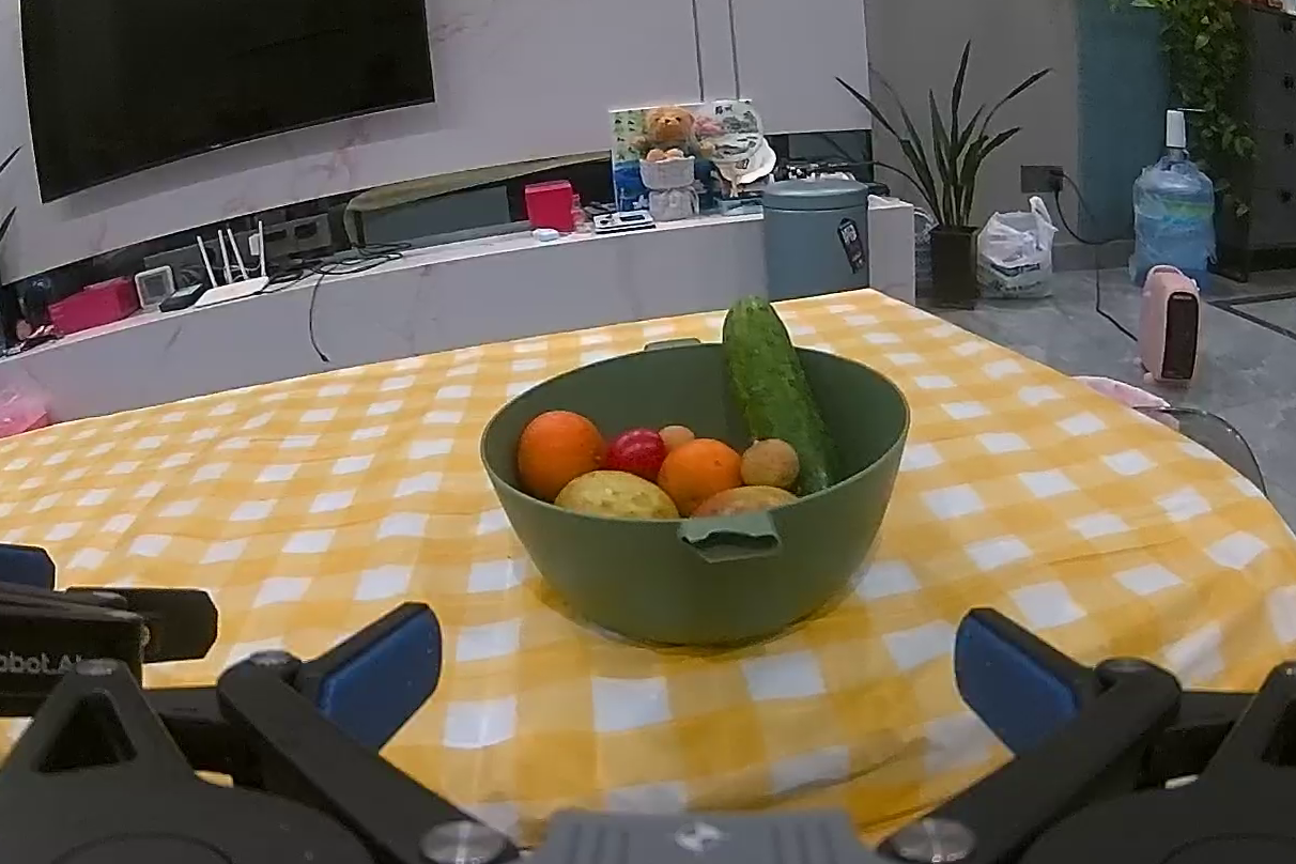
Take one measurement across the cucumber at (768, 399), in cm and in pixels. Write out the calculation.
Real size: about 3.5 cm
Edge pixels: (741, 410), (807, 384)
Apparent size = sqrt((807 - 741)^2 + (410 - 384)^2) = 71 px
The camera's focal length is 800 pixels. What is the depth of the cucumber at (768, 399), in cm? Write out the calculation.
Depth = focal length * real size / apparent size = 800 * 3.5 / 71 = 39.4 cm
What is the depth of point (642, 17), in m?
1.957
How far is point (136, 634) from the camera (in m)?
0.128
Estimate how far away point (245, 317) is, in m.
1.768
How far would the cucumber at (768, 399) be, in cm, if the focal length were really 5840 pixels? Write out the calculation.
Depth = focal length * real size / apparent size = 5840 * 3.5 / 71 = 287.9 cm
